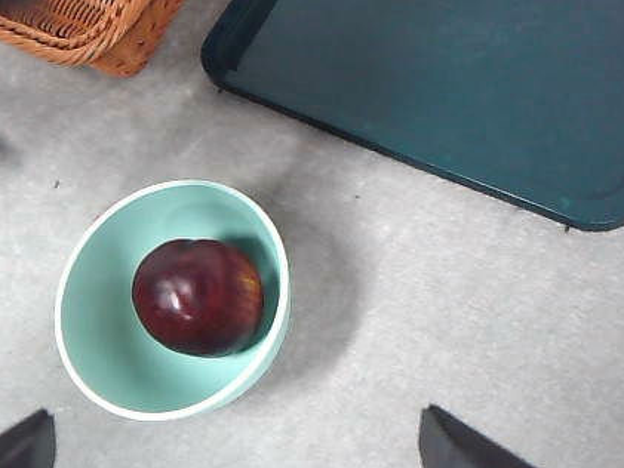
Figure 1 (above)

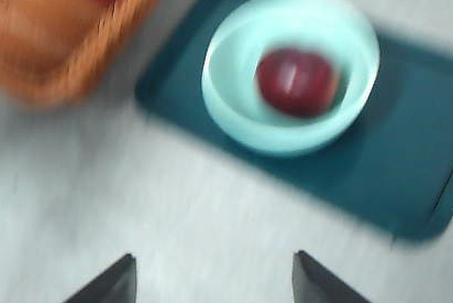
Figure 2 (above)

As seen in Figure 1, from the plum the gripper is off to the right.
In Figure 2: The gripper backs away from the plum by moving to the left.
